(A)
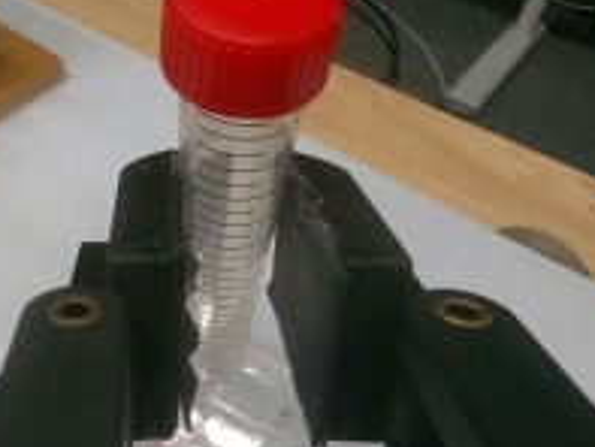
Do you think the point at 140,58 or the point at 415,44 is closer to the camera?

The point at 140,58, by the look of it.

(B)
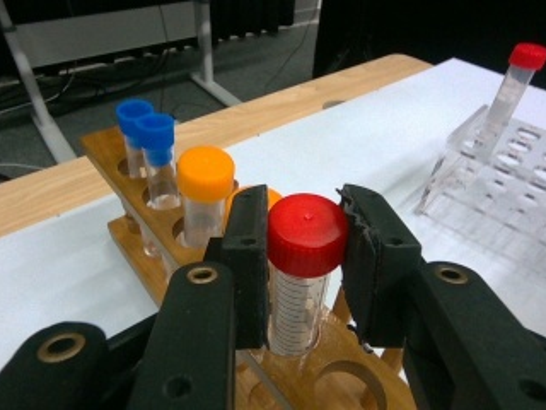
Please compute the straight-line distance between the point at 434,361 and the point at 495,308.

Around 0.6 inches.

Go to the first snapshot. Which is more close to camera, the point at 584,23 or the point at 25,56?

the point at 25,56

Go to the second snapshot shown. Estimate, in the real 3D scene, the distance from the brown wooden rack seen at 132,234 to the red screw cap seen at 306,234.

Best guess: 7.9 inches.

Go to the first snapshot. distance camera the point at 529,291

The camera is 12.5 inches from the point at 529,291.

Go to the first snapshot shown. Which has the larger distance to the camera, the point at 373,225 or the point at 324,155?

The point at 324,155, by depth.

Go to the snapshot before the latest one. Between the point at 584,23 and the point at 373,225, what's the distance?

I'd say 74.3 inches.

